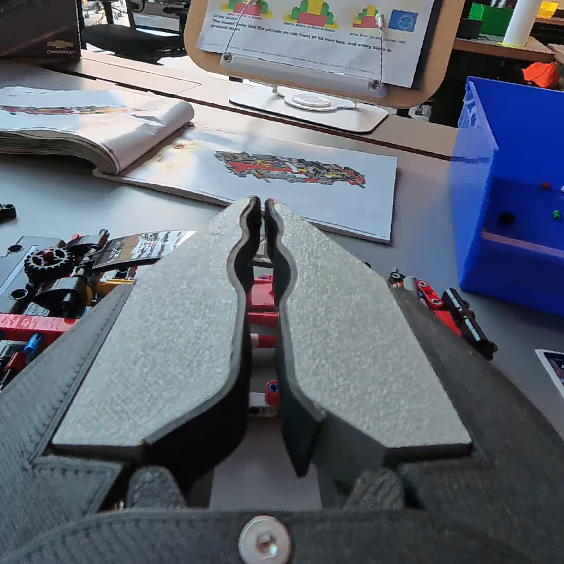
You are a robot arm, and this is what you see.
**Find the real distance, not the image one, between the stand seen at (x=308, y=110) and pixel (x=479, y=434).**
The distance separating the stand seen at (x=308, y=110) and pixel (x=479, y=434) is roughly 63.7 cm.

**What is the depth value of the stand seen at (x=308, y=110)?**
From where the picture was taken, the stand seen at (x=308, y=110) is about 64.0 cm away.

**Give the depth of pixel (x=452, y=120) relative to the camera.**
The photo places pixel (x=452, y=120) at a depth of 195.9 cm.

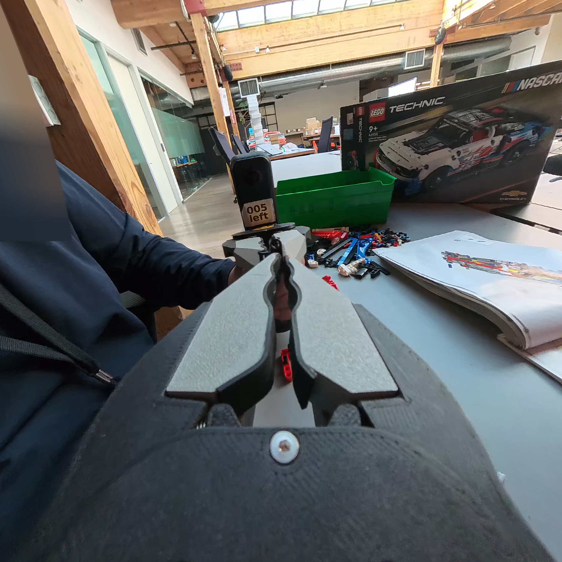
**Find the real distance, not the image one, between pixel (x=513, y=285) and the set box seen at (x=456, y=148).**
The distance separating pixel (x=513, y=285) and the set box seen at (x=456, y=148) is roughly 46.7 cm.

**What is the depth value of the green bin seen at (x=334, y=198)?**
From where the picture was taken, the green bin seen at (x=334, y=198) is about 55.5 cm away.

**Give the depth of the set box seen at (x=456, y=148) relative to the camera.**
The photo places the set box seen at (x=456, y=148) at a depth of 58.1 cm.

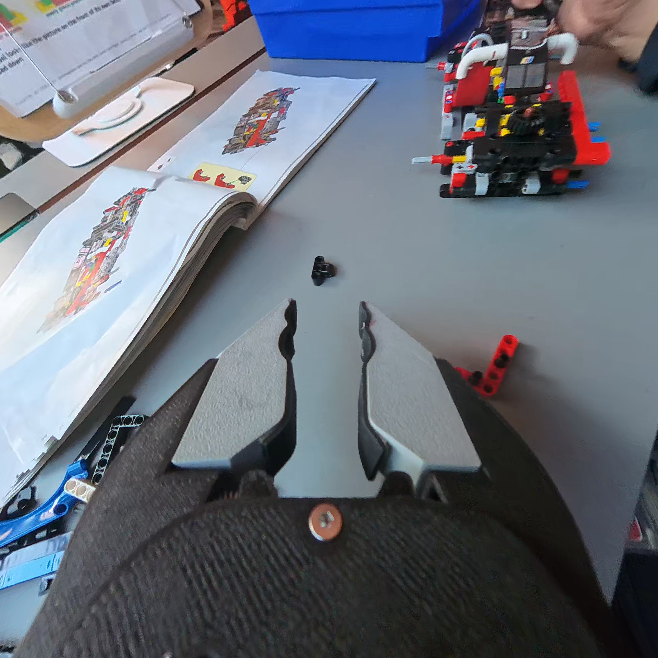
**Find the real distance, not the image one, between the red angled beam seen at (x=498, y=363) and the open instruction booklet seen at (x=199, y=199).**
The distance separating the red angled beam seen at (x=498, y=363) and the open instruction booklet seen at (x=199, y=199) is roughly 25.3 cm.

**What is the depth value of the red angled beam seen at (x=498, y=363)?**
From where the picture was taken, the red angled beam seen at (x=498, y=363) is about 15.2 cm away.

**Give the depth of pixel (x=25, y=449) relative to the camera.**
The photo places pixel (x=25, y=449) at a depth of 17.2 cm.

